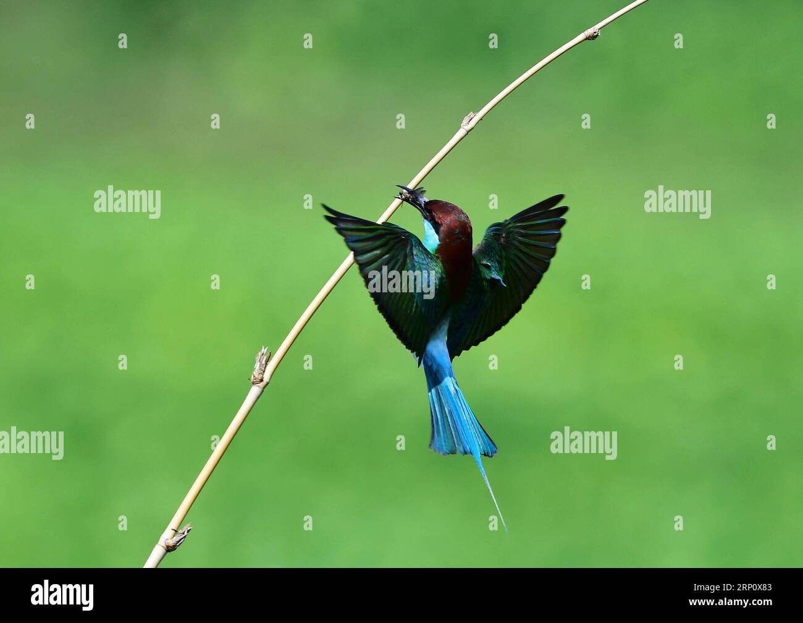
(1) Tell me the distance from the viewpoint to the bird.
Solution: Approximately 87.5 cm.
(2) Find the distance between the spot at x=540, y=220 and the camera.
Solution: Approximately 89.0 cm.
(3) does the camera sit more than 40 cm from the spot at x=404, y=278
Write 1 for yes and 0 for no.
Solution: 1
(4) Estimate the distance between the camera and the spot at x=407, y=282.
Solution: Approximately 85.4 cm.
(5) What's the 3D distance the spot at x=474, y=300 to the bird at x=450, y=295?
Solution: Approximately 2.4 cm.
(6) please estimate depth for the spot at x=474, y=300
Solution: Approximately 89.2 cm.
